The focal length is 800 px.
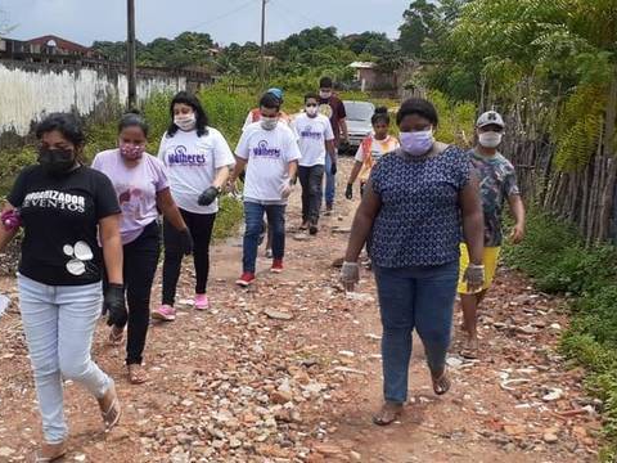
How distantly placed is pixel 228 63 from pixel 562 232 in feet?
166

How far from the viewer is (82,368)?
3807 millimetres

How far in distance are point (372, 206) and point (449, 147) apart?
518mm

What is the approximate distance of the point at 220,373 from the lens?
5.23 meters

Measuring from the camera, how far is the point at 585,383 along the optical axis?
507cm

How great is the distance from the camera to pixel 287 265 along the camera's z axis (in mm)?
8411

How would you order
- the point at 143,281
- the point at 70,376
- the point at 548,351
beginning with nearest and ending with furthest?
the point at 70,376 < the point at 143,281 < the point at 548,351

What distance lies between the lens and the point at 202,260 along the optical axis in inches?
249

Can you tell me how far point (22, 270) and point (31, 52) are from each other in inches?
678

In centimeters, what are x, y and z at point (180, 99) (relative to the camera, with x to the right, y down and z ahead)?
(-94, -96, 588)

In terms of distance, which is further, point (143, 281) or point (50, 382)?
point (143, 281)

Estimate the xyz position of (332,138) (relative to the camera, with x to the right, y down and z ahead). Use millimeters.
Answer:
(305, -1195, 10270)

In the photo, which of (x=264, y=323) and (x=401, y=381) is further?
(x=264, y=323)

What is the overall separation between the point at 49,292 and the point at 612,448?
2.98 metres

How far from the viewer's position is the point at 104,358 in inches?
210

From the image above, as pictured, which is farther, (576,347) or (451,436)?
(576,347)

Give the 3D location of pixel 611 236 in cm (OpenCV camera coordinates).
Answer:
(291, 4, 765)

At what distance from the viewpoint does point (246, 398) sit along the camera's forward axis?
4.85 meters

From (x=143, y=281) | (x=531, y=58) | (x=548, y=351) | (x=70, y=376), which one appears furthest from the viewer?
(x=531, y=58)

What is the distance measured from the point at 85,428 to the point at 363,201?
1916mm

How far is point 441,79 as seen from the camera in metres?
29.9

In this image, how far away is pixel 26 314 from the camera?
377 centimetres

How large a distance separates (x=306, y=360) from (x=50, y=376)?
2.08 metres
